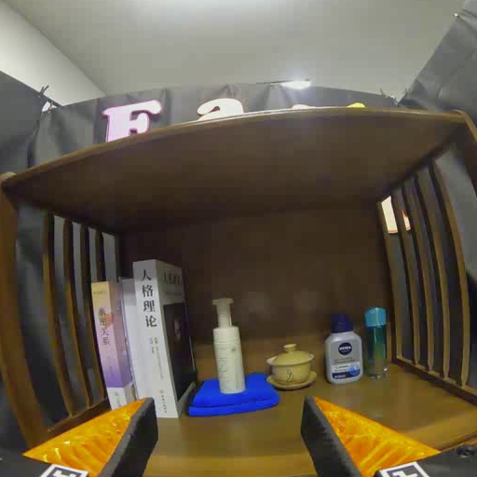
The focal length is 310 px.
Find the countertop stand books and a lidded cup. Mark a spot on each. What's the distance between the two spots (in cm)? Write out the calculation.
Countertop stand books: at (153, 334), depth ≈ 42.2 cm
Lidded cup: at (292, 366), depth ≈ 49.0 cm
Difference across the image ≈ 22.7 cm
Depth difference = 49.0 − 42.2 = 6.8 cm
Total distance = √(difference across the image² + depth difference²) = √(22.7² + 6.8²) = 23.7 cm
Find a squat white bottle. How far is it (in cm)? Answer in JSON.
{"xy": [344, 350], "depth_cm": 48.4}
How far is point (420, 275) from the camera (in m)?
0.450
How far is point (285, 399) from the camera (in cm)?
43.9
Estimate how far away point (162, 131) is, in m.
0.265
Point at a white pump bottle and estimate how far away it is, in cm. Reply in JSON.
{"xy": [227, 348], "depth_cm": 48.6}
